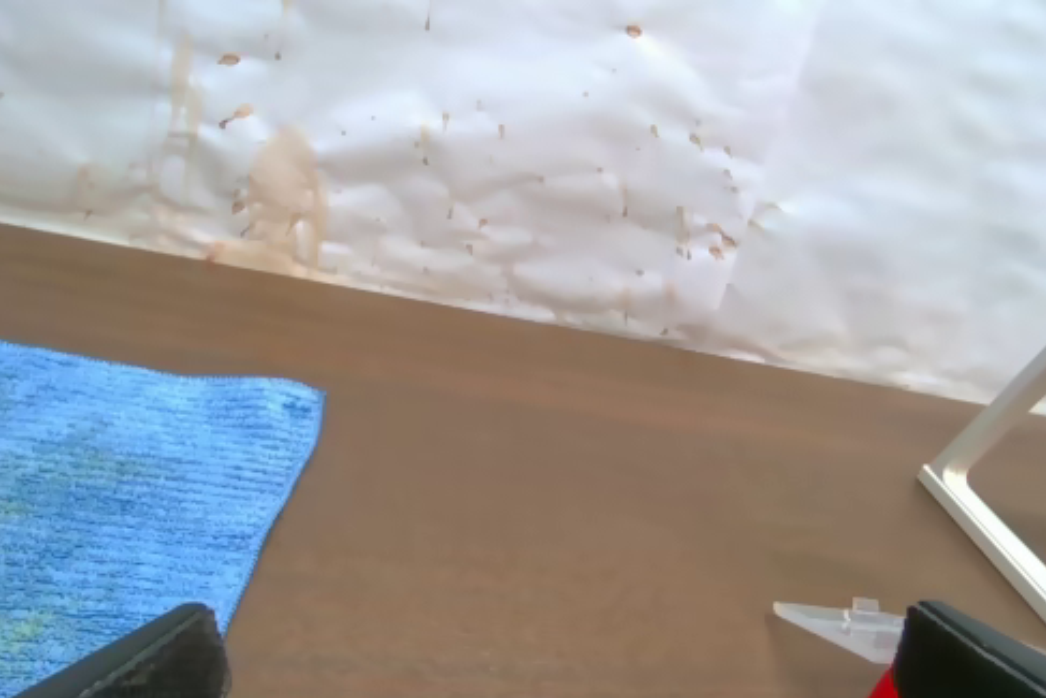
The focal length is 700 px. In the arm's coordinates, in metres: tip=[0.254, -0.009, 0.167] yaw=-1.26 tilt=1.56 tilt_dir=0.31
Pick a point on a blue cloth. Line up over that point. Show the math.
Blue cloth: pixel (82, 480)
Where the gripper would land: below the picture
Offset right in the picture ~ -0.195 m
Offset up in the picture ~ 0.187 m
Picture right, in the arm's axes = (cos(yaw), sin(yaw)) = (cos(-1.26), sin(-1.26)) = (0.306, -0.952)
Picture up, in the arm's axes = (-sin(yaw), cos(yaw)) = (0.952, 0.306)
Move = offset right * picture right + offset up * picture up = -0.195 * (0.306, -0.952) + 0.187 * (0.952, 0.306) = (0.118, 0.243) m
New position = tip + move = (0.254, -0.009) + (0.118, 0.243) = (0.372, 0.234) m
Length of the move = sqrt(0.118**2 + 0.243**2) = 0.270 m
Lined up to begin with (within 0.02 m)? 0.270 >= 0.02, so no
